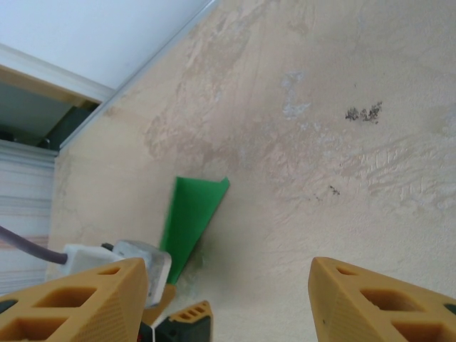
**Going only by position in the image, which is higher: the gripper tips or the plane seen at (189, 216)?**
the plane seen at (189, 216)

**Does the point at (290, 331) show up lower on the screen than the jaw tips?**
yes

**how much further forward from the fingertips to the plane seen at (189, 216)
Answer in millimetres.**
~242 millimetres

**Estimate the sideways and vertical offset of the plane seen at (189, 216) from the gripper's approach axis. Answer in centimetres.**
left: 5.4 centimetres and down: 15.6 centimetres

